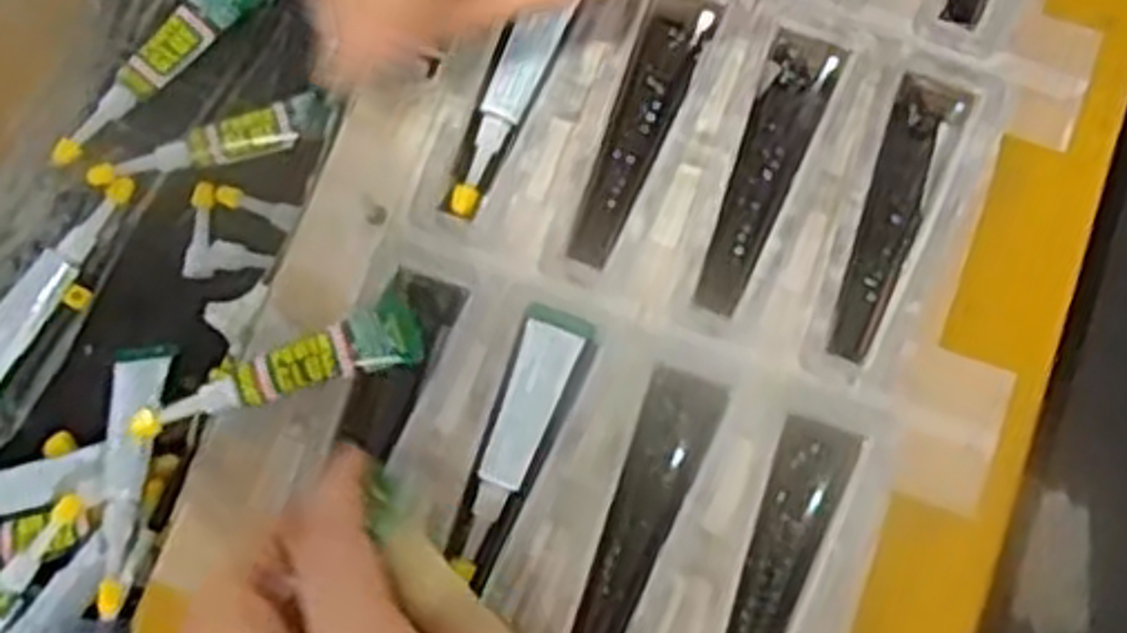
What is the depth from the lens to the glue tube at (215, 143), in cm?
43.0
